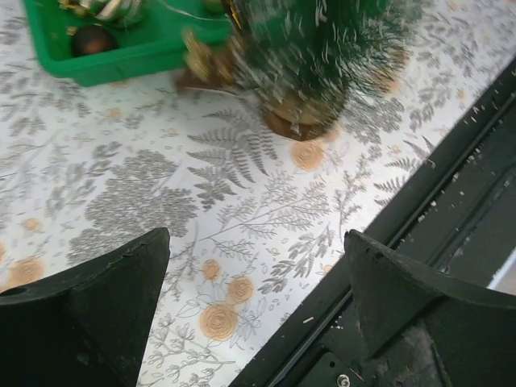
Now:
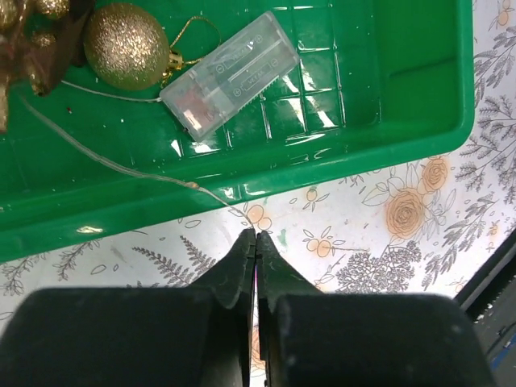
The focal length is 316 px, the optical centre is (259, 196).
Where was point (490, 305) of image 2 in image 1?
[478, 150]
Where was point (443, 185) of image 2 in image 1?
[408, 64]
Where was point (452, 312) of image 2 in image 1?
on the gripper
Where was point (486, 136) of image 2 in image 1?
[433, 35]
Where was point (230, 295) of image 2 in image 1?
on the gripper
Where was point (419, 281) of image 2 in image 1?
[407, 125]
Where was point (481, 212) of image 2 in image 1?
[445, 82]
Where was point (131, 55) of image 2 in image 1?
out of view
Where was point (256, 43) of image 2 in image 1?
out of view
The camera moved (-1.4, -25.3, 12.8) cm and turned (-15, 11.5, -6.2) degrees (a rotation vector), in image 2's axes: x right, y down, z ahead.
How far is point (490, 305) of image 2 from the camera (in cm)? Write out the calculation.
Same point in image 1: (478, 150)
Lens distortion: small
Corrected for the turn = (478, 150) rotated by (15, -11.5, 6.2) degrees = (412, 91)
Disparity in y = 91 − 305 = -214 px
Pixels from centre = 91 − 196 = -105 px
Depth = (focal length × move down − pixels from centre × move ahead) / disparity = (316 × (-25.3) − (-105) × 12.8) / (-214) = (-7994.8 − (-1344)) / (-214) = -6650.8 / (-214) = 31.1 cm
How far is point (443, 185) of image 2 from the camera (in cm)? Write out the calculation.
Same point in image 1: (408, 64)
Lens distortion: small
Corrected for the turn = (408, 64) rotated by (15, -11.5, 6.2) degrees = (370, -15)
Disparity in y = -15 − 185 = -200 px
Pixels from centre = -15 − 196 = -211 px
Depth = (focal length × move down − pixels from centre × move ahead) / disparity = (316 × (-25.3) − (-211) × 12.8) / (-200) = (-7994.8 − (-2700.8)) / (-200) = -5294 / (-200) = 26.5 cm
